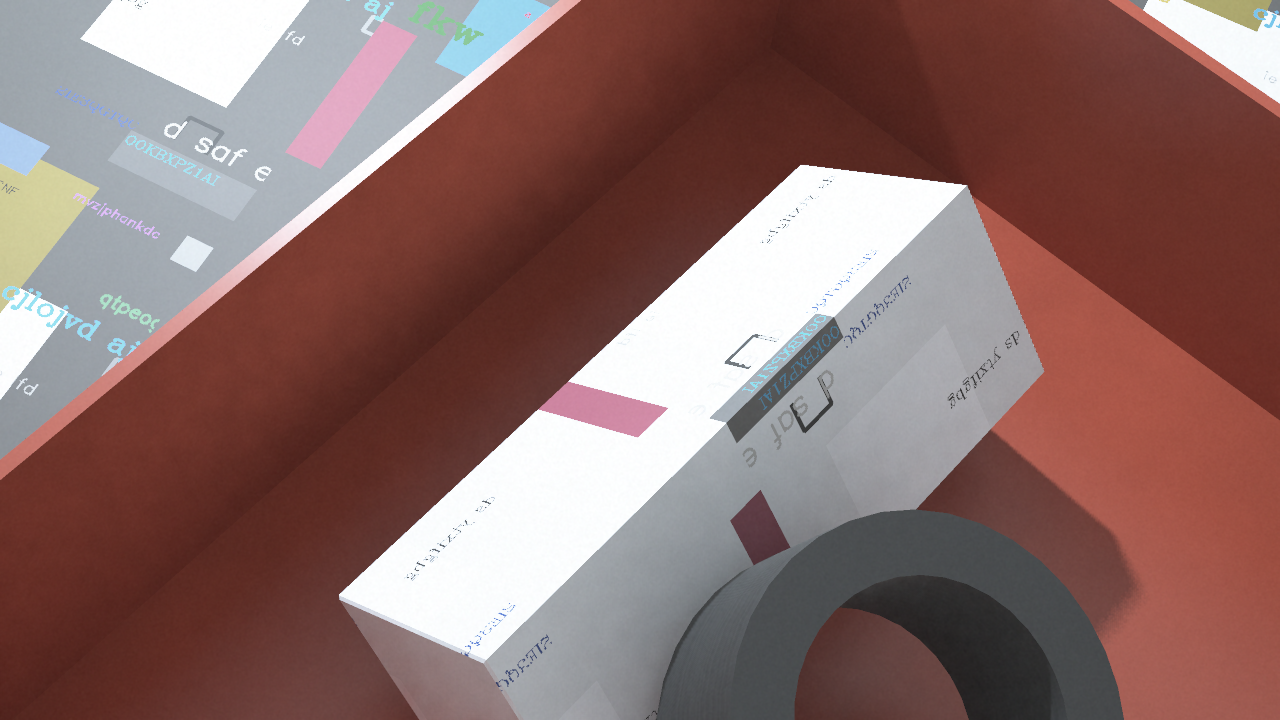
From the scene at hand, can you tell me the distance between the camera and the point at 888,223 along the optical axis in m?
0.626

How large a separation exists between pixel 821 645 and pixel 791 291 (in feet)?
0.359

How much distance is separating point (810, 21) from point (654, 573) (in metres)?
0.242

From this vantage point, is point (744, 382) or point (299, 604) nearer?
point (744, 382)

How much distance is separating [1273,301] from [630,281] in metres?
0.198

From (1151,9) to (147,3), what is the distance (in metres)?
0.351

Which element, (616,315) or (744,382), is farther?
(616,315)

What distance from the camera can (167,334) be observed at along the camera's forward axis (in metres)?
0.555

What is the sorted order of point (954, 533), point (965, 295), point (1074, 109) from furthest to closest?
point (1074, 109) → point (965, 295) → point (954, 533)

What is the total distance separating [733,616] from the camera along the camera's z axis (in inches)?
21.60

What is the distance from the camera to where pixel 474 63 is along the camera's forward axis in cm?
75.6

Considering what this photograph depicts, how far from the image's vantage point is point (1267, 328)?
68.0 centimetres

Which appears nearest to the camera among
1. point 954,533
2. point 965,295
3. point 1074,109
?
point 954,533

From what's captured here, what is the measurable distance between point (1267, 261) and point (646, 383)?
0.635 ft

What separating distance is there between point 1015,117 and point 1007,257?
53 mm

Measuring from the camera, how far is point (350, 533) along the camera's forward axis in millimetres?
660

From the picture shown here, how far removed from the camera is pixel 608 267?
715 mm

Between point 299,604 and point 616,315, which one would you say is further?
point 616,315

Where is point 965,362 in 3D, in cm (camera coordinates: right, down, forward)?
(9.3, 0.1, 63.5)

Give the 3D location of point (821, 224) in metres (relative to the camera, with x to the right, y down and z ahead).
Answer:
(0.052, -0.039, 0.641)

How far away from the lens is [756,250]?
2.117ft

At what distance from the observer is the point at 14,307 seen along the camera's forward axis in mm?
694

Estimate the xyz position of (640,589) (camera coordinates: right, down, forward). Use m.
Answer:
(0.000, 0.059, 0.570)
